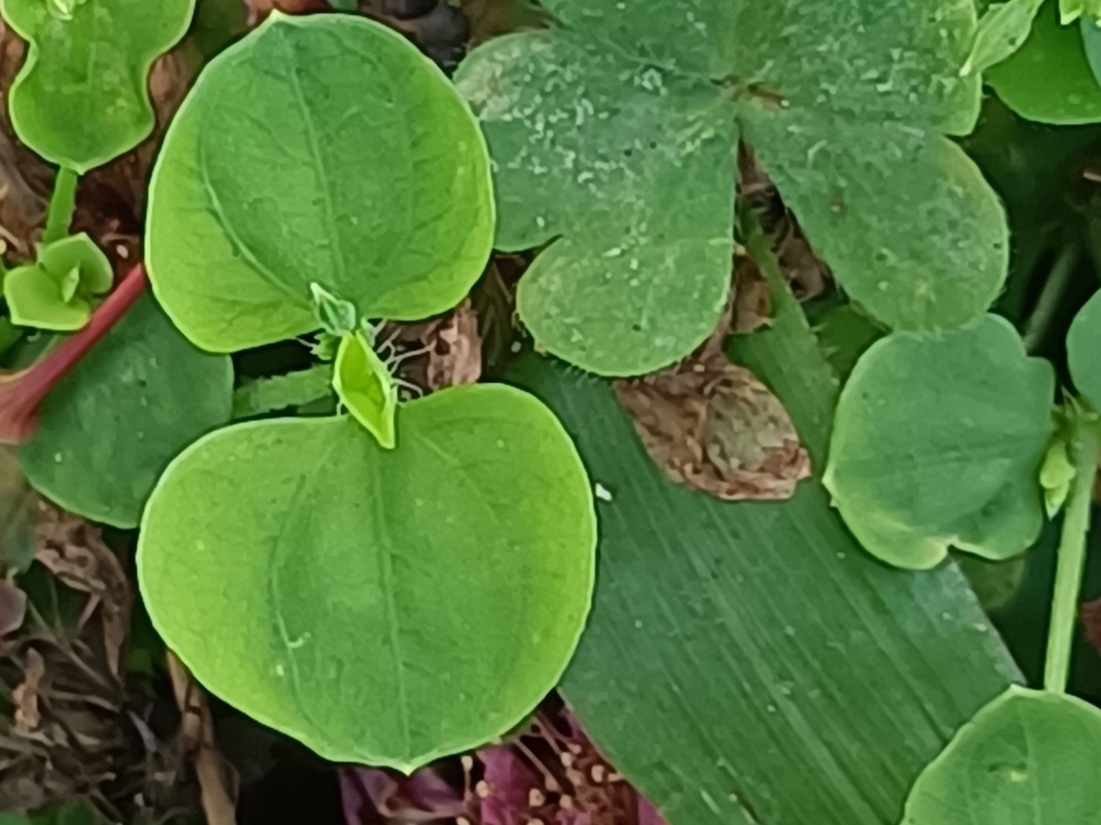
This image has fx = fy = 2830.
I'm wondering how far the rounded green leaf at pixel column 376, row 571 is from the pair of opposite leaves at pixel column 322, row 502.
around 0.4 cm

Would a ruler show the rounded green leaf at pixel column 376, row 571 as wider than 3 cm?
nope

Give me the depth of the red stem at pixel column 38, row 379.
around 12.5 cm

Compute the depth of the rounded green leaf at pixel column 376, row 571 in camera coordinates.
around 11.3 cm

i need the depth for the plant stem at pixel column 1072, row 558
around 12.6 cm

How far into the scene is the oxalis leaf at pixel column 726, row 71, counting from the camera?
around 12.4 cm

